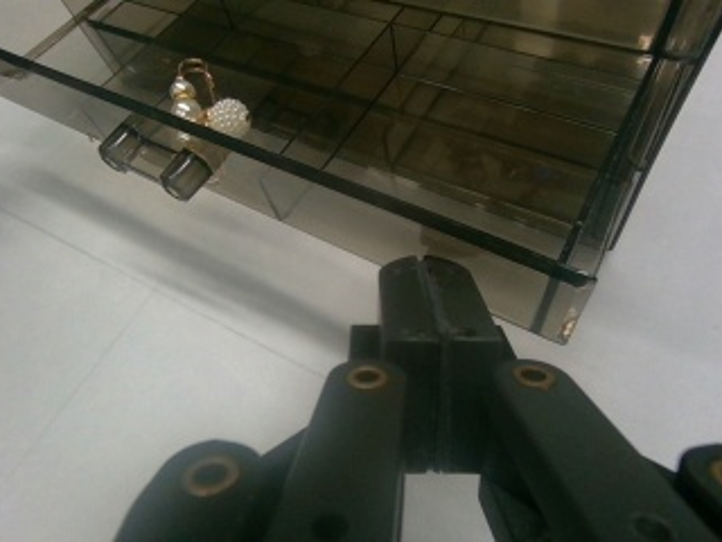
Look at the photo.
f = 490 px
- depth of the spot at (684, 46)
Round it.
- 9cm.
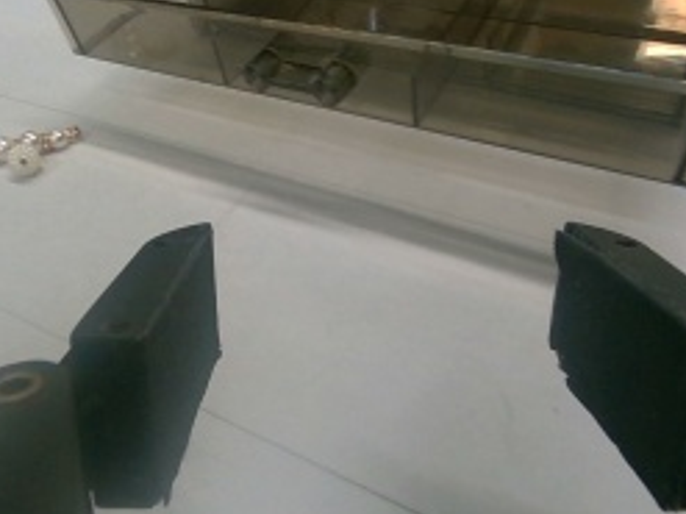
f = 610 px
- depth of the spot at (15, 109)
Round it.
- 27cm.
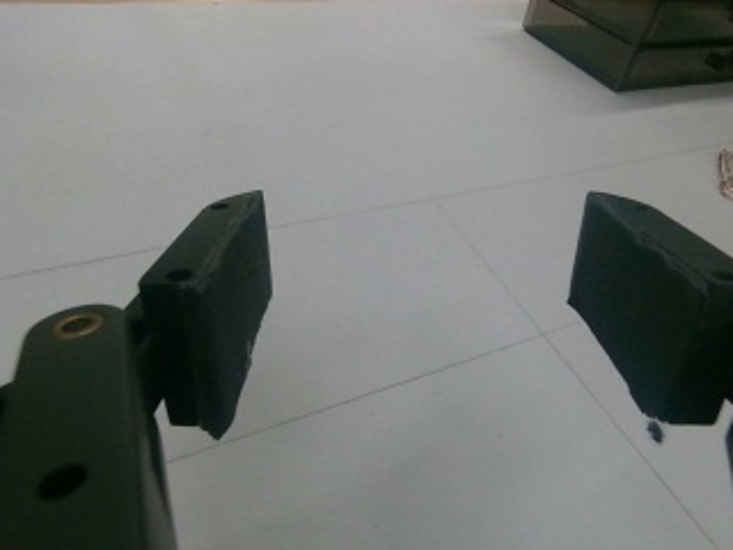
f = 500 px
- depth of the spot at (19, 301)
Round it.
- 18cm.
